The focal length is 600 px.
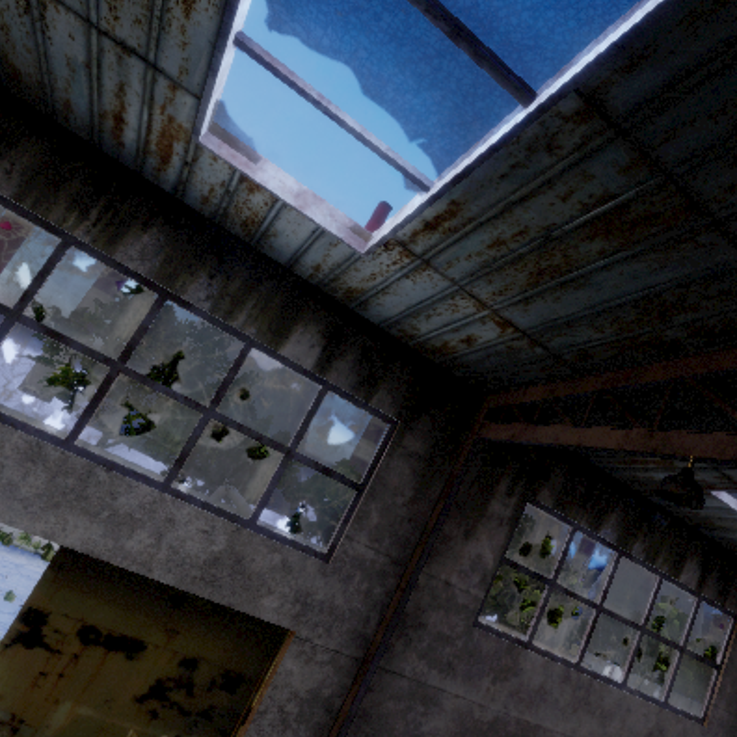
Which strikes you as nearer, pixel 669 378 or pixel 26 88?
pixel 669 378

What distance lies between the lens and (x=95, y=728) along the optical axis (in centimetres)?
710

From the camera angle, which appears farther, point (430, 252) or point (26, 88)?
point (26, 88)

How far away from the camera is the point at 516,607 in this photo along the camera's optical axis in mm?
31532

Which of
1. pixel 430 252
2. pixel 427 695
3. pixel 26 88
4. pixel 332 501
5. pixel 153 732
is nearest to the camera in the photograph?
pixel 430 252

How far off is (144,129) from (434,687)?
779cm

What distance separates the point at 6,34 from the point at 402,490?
6.40 m

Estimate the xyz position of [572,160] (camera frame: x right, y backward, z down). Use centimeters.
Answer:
(146, -408, -146)

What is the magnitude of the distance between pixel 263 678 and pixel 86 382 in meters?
20.4

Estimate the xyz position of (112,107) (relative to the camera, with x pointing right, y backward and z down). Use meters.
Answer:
(-2.43, -6.37, -2.54)

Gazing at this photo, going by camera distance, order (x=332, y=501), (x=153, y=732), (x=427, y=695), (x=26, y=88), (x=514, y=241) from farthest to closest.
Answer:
1. (x=332, y=501)
2. (x=427, y=695)
3. (x=153, y=732)
4. (x=26, y=88)
5. (x=514, y=241)

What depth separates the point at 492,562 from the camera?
862cm

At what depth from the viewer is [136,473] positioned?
7.26 metres

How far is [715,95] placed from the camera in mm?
3164

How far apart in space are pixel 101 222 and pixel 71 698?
5.32m

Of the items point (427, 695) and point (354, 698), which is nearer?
point (354, 698)

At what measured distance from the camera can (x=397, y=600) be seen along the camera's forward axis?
7955 millimetres

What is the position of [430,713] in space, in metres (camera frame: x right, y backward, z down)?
(0.92, -8.17, 4.87)

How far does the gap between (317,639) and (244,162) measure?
5.76 meters

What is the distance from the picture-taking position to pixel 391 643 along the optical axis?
8.05m

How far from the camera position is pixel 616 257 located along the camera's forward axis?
473cm

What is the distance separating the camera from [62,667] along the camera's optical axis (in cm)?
704

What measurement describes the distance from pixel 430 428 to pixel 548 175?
4721mm
